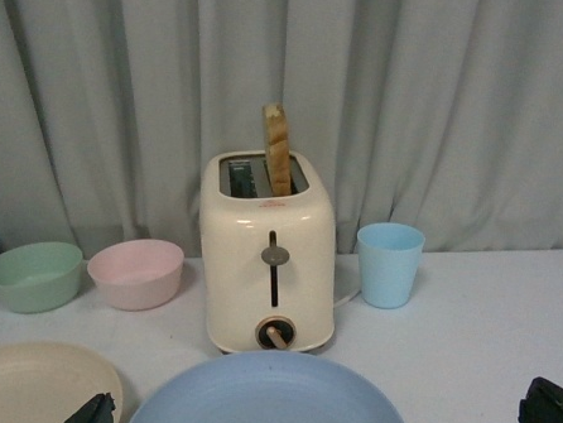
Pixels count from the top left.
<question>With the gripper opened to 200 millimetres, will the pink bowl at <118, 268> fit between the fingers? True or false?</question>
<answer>true</answer>
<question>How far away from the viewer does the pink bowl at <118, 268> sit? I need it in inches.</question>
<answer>25.9 inches</answer>
